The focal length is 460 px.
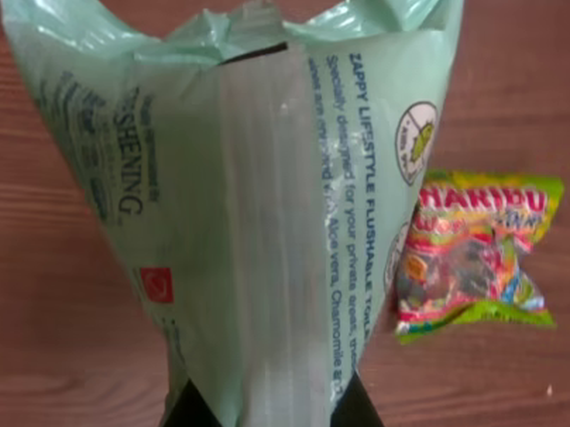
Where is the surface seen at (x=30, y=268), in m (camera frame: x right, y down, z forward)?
(-0.213, 0.046, 0.373)

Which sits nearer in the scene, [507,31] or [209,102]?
[209,102]

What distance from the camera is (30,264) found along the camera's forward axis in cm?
37.2

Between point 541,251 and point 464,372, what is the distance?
135 mm

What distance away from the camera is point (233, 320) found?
6.3 cm

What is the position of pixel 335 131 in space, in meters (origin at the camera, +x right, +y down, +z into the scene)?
(0.007, -0.011, 0.064)

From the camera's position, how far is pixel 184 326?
69 mm

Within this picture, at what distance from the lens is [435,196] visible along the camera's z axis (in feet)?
1.218

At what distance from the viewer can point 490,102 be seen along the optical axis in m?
0.419

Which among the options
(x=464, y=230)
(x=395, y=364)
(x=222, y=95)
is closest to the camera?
(x=222, y=95)

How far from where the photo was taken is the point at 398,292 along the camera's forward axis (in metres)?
0.402

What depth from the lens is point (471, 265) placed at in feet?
1.272

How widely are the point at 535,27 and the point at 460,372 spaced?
1.065ft

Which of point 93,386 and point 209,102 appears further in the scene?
point 93,386

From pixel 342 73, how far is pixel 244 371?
4.4 cm

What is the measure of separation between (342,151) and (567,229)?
457 millimetres

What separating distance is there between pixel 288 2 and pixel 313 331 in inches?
14.81

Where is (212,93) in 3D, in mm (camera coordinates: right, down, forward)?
(-10, -16, 62)

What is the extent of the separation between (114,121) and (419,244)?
337 millimetres

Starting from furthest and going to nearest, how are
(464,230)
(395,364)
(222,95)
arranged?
1. (395,364)
2. (464,230)
3. (222,95)

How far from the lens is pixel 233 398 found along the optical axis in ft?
0.204

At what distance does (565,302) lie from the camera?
0.446 m
